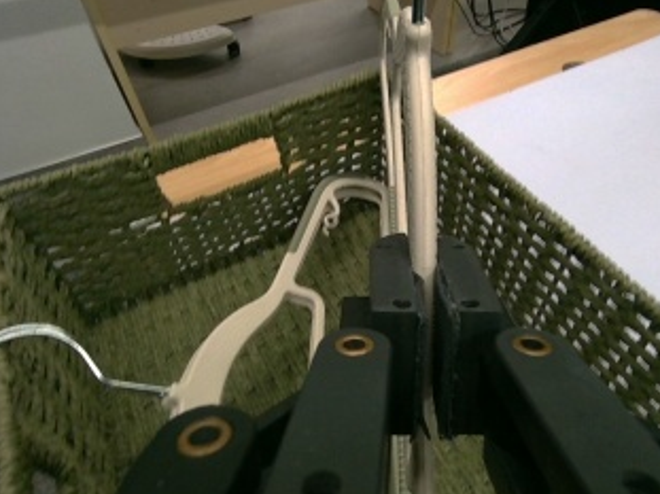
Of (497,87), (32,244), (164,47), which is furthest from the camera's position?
(164,47)

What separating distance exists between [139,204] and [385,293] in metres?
0.26

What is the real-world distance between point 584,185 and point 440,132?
0.20m

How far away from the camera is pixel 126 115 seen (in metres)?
1.36

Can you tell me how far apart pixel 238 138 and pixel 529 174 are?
27.4 centimetres

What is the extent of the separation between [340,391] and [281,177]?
29.4 cm

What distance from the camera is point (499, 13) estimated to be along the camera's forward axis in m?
1.85

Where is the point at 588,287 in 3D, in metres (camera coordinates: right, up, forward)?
(0.129, -0.020, 0.218)

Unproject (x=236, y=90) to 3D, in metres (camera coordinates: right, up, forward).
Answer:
(-0.334, 0.568, 1.697)

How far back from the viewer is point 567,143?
17.69 inches

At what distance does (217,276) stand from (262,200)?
6.9 cm

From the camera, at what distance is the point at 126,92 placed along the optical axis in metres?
1.34

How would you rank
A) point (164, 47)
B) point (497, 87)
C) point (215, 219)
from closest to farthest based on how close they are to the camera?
point (215, 219) < point (497, 87) < point (164, 47)

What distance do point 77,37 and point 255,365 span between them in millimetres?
1193

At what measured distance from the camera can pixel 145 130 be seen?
1419 mm

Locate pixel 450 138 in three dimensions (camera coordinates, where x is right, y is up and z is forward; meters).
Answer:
(0.076, 0.068, 0.282)

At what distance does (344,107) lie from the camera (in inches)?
13.11

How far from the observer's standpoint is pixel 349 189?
14.80 inches

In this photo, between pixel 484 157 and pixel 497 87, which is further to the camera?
pixel 497 87

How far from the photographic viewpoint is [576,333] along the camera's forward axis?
241 millimetres

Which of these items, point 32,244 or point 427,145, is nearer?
point 427,145

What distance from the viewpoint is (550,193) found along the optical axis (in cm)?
40.4
